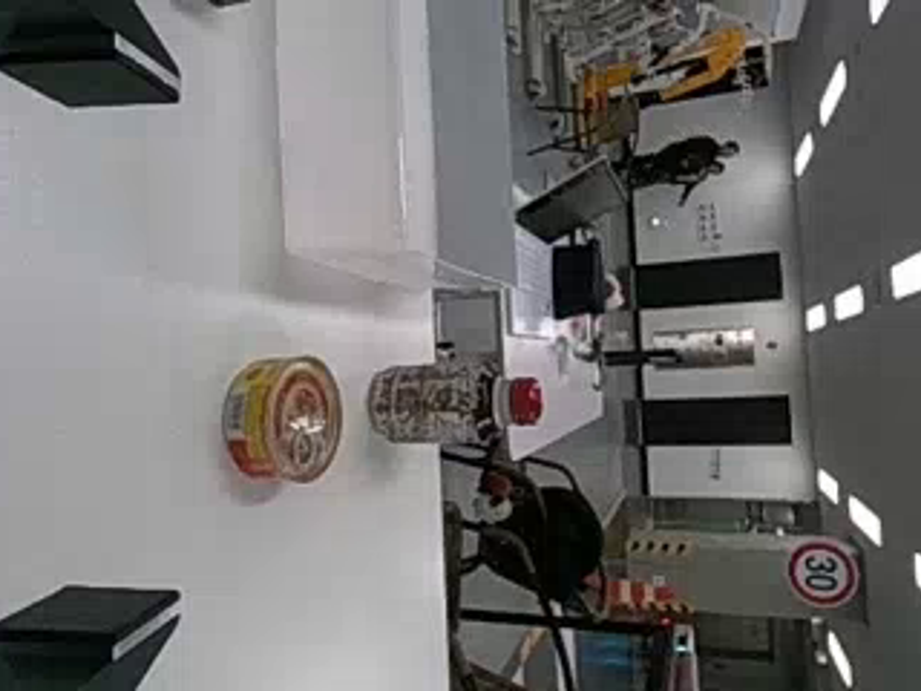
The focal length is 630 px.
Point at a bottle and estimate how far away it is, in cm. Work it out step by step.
Pixel: (447, 401)
Opposite edges: (369, 401), (542, 401)
Span in the image = 542 - 369 = 173 px
True span ≈ 14.0 cm
Depth = focal length · true span / span in the image = 630 · 14.0 / 173 = 51.0 cm
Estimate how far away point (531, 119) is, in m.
4.385
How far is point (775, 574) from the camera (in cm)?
701.2
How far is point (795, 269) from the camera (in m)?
6.910
